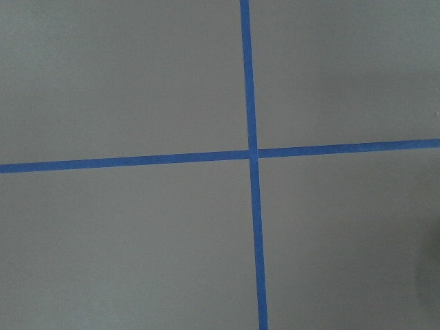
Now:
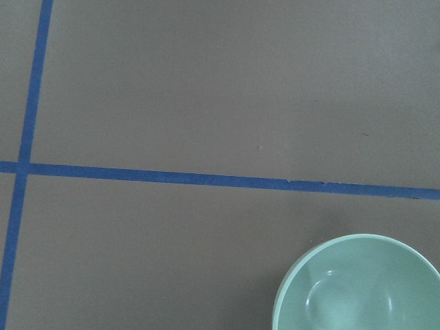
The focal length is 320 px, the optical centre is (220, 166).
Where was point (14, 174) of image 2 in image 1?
[248, 159]
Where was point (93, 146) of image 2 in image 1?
[304, 129]
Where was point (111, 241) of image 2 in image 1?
[330, 201]
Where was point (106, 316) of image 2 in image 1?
[335, 255]
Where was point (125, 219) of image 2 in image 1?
[338, 183]
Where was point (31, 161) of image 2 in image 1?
[259, 147]
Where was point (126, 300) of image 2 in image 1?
[348, 242]
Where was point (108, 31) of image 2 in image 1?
[299, 32]
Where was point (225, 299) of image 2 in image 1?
[422, 234]
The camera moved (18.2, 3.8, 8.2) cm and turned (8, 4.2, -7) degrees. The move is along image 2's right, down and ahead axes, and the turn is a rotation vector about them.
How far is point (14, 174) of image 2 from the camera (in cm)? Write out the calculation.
In image 1: (248, 159)
Lens distortion: small
Corrected for the turn = (248, 159) rotated by (-8, -4.2, 7) degrees = (223, 206)
Disparity in x = 223 - 14 = 209 px
Pixels from centre = 223 - 220 = 3 px
Depth = (focal length * move right - pixels from centre * move ahead) / disparity = (320 * 18.2 - 3 * 8.2) / 209 = (5824 - 24.6) / 209 = 5799.4 / 209 = 27.7 cm
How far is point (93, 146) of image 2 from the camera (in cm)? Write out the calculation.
In image 1: (304, 129)
Lens distortion: small
Corrected for the turn = (304, 129) rotated by (-8, -4.2, 7) degrees = (280, 183)
Disparity in x = 280 - 93 = 187 px
Pixels from centre = 280 - 220 = 60 px
Depth = (focal length * move right - pixels from centre * move ahead) / disparity = (320 * 18.2 - 60 * 8.2) / 187 = (5824 - 492) / 187 = 5332 / 187 = 28.5 cm
